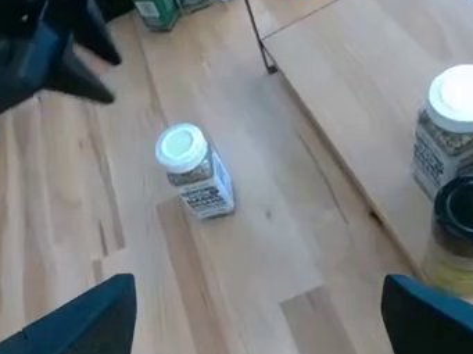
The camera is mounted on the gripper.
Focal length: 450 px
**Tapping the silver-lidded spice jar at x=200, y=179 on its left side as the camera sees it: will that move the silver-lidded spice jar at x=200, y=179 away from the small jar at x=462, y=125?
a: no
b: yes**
a

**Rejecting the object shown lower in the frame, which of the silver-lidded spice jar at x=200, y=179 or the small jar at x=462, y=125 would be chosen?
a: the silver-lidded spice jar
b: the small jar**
b

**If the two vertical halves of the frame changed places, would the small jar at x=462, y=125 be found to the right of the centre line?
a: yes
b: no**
b

